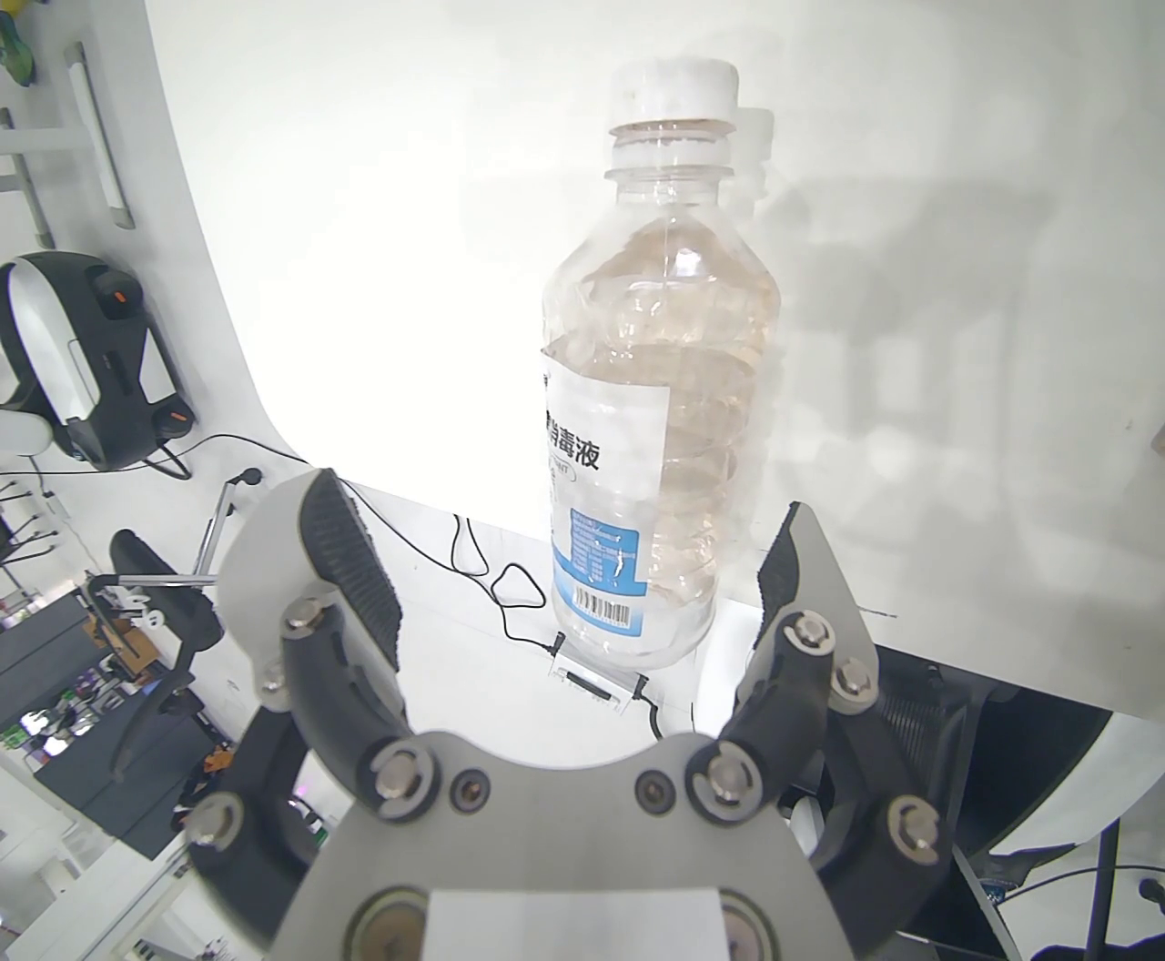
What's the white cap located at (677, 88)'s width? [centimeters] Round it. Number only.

1

